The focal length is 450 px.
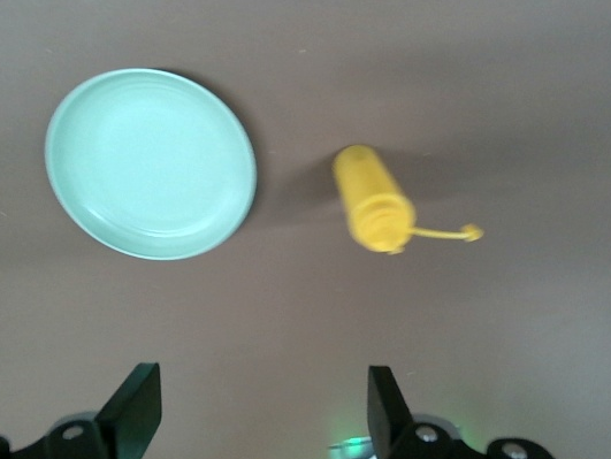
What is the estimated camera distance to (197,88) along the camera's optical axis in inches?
15.62

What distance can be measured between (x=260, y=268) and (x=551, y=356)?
1.400 feet

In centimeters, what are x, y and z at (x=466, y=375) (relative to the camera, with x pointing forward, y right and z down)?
(62.9, 22.6, 20.5)

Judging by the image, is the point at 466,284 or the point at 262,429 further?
the point at 262,429

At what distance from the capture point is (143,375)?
0.463 feet

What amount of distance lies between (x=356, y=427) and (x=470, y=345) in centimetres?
21.0

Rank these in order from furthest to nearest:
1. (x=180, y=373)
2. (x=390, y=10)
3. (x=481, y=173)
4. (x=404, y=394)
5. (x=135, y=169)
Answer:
1. (x=404, y=394)
2. (x=180, y=373)
3. (x=481, y=173)
4. (x=135, y=169)
5. (x=390, y=10)

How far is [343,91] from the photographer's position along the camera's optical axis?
43.3cm

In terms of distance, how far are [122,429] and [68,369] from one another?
0.544 m

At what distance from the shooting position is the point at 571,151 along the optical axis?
0.474 metres

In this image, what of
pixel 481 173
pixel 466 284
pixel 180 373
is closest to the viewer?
pixel 481 173

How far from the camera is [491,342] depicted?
0.602 metres

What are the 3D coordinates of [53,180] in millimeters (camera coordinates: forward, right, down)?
(428, -247, -48)

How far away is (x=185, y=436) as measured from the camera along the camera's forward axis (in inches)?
25.64

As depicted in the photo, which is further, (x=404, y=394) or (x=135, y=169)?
(x=404, y=394)

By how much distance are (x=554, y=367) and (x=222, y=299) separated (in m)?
0.474

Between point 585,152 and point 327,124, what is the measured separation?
0.280 meters

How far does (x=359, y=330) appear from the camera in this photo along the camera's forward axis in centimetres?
57.8

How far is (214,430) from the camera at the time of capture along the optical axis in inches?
25.59

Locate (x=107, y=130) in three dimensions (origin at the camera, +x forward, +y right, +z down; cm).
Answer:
(42.9, -19.4, -9.7)

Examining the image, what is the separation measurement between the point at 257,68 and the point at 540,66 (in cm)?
27.5

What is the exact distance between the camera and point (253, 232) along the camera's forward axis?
1.644 ft

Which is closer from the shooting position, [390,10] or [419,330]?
[390,10]
